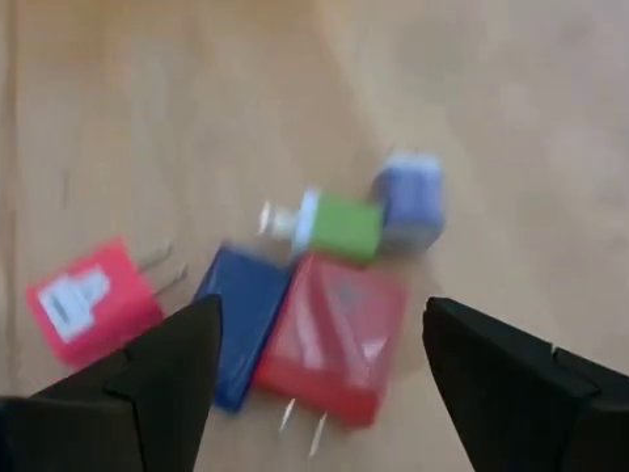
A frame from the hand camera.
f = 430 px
### Where along the depth axis is the blue block located at column 245, row 321, counting from the camera?
16.1 centimetres

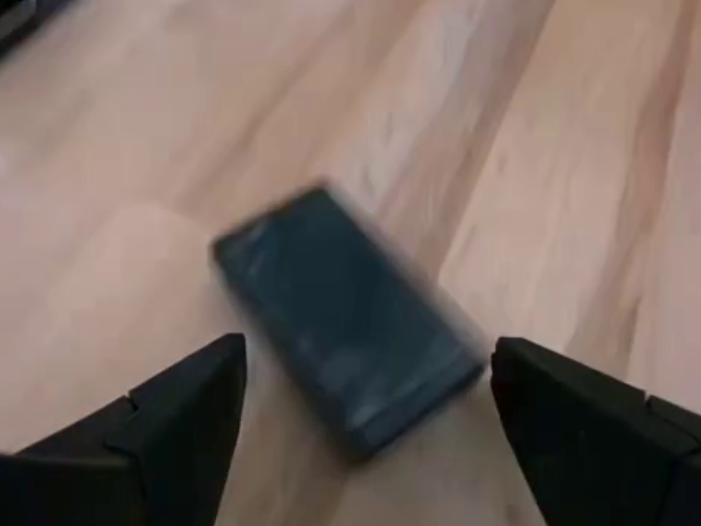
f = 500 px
### Where along the depth axis is the dark grey flat rectangle located at column 347, row 355, counting from the camera?
9.9 centimetres

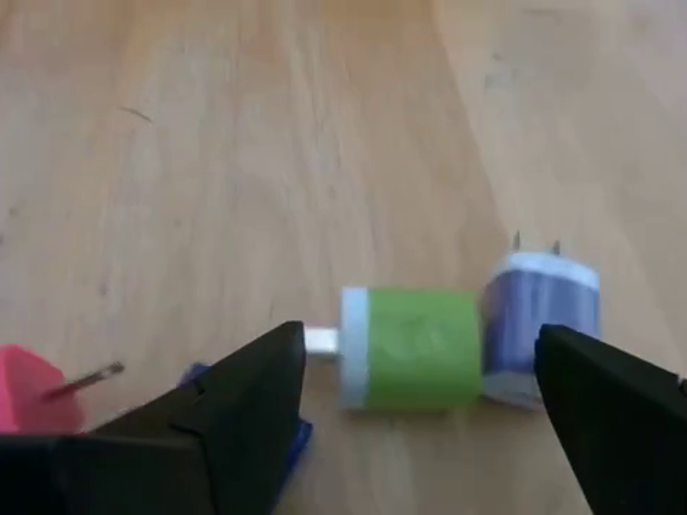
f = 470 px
### Where along the depth axis is the green chunk located at column 411, row 351, counting from the camera?
10.6 centimetres

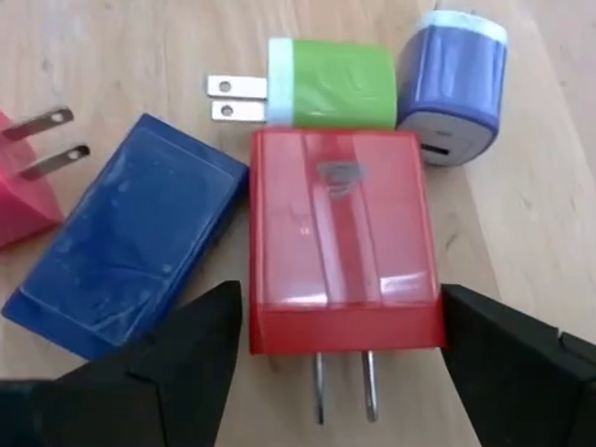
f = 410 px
### Where along the depth axis is the blue block located at column 130, row 250, counting from the camera?
9.7 centimetres

